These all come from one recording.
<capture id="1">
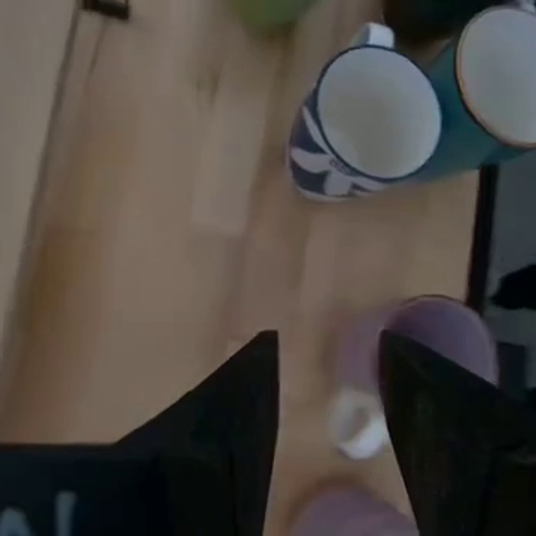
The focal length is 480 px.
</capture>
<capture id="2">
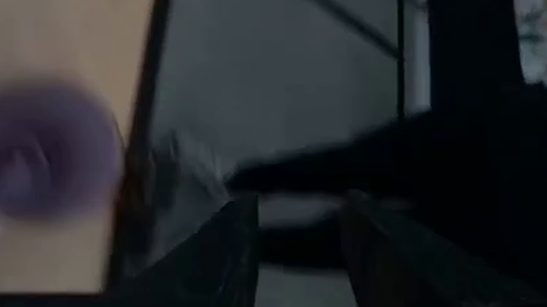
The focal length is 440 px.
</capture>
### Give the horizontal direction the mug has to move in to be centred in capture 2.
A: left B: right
B

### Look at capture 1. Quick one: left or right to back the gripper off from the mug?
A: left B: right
A

